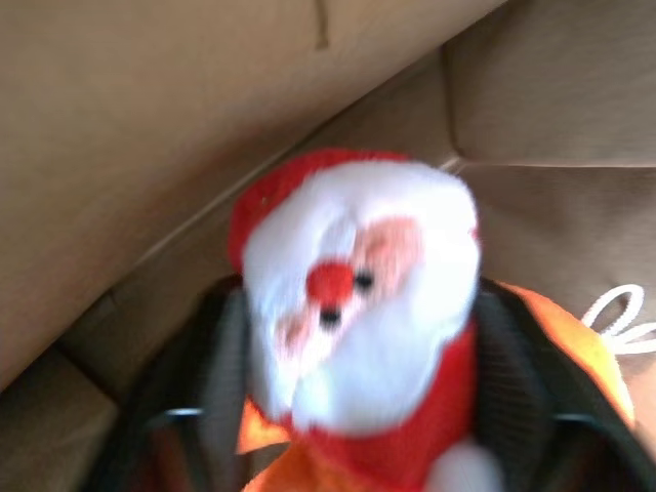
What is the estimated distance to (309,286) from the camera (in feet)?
0.26

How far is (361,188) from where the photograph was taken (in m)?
0.08

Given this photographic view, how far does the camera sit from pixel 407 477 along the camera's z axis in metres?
0.07

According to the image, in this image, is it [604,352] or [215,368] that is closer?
[215,368]

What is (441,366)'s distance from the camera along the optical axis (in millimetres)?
77

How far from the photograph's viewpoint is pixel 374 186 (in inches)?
3.27

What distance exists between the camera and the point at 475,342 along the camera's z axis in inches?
3.17

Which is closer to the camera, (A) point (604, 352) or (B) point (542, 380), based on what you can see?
(B) point (542, 380)

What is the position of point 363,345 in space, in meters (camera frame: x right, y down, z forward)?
(0.008, 0.019, 0.077)

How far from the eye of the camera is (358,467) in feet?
0.26

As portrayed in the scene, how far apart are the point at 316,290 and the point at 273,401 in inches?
0.98

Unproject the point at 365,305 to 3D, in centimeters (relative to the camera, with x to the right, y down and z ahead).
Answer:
(0.8, 1.1, 7.7)

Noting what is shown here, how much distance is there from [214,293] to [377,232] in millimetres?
37

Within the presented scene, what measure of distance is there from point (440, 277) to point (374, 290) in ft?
0.04

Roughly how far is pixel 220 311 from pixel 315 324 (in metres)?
0.02

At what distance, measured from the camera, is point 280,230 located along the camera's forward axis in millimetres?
84

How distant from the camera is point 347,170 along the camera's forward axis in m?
0.09

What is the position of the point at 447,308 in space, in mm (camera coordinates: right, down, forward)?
(24, 12, 78)

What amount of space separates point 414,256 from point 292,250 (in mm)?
24

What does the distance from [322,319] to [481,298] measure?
0.108 ft
